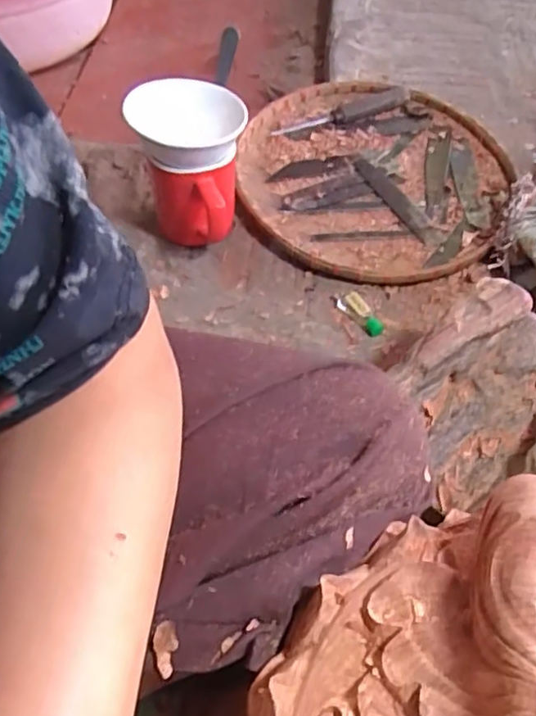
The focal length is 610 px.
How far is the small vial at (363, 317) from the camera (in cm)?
54.4
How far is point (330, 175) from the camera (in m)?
0.636
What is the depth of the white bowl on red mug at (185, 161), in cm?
55.9
